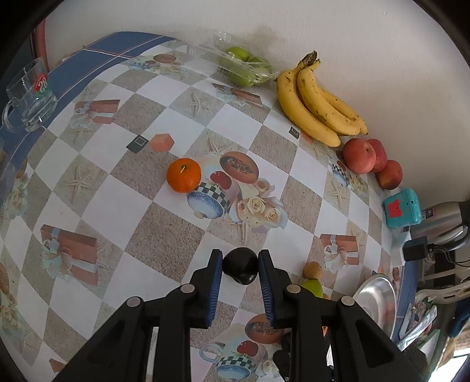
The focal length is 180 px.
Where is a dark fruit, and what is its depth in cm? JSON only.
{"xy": [240, 261], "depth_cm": 11.9}
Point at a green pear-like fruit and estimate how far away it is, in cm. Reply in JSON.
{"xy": [312, 285], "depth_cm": 18.0}
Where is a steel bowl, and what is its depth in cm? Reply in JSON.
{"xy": [374, 296], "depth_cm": 24.2}
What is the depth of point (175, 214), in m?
0.18
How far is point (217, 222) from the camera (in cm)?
19.6
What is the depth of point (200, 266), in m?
0.17
